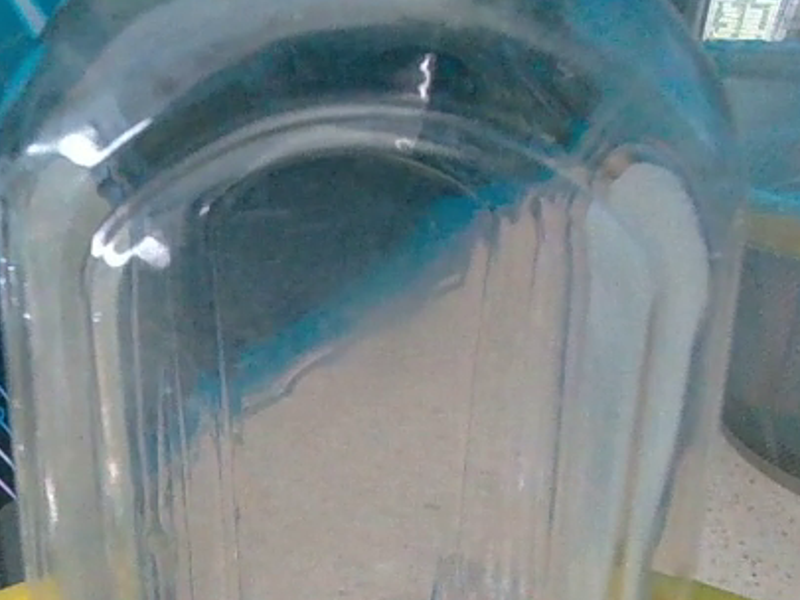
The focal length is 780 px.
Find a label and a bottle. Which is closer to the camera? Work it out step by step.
Label: pixel (745, 4), depth: about 38.3 cm
Bottle: pixel (346, 271), depth: about 6.6 cm
Comparison: 6.6 < 38.3
Closer to the camera: bottle
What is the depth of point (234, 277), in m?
0.07
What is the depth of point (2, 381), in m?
0.66
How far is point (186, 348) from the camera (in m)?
0.07
